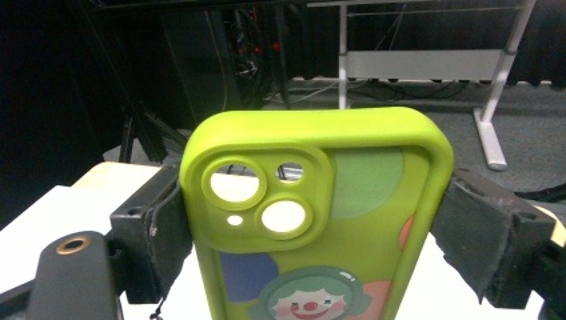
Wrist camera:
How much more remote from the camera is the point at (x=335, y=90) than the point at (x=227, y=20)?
By about 0.284 metres.
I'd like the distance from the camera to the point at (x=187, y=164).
Its depth is about 0.072 metres.
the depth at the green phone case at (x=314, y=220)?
0.080 metres, roughly.
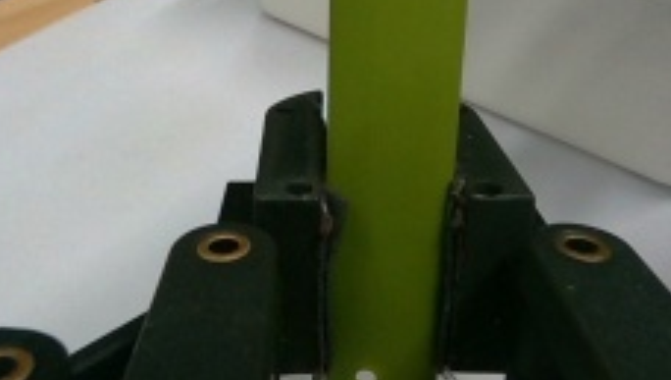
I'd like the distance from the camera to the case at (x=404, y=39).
Its depth is about 0.074 metres.
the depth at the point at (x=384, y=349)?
0.089 metres, roughly.
